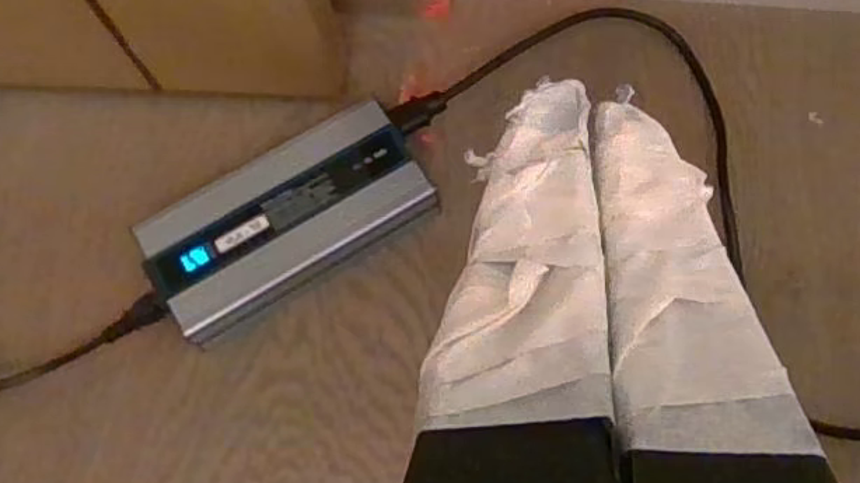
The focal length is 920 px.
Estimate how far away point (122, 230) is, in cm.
75.8
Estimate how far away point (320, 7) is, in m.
0.68
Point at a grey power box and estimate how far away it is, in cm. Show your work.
Location: (334, 189)
Endpoints: (157, 292), (405, 145)
Apparent size = √((405 - 157)² + (292 - 145)²) = 288 px
True size ≈ 21.6 cm
Distance = focal length · true size / apparent size = 920 · 21.6 / 288 = 69.0 cm
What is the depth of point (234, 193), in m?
0.71
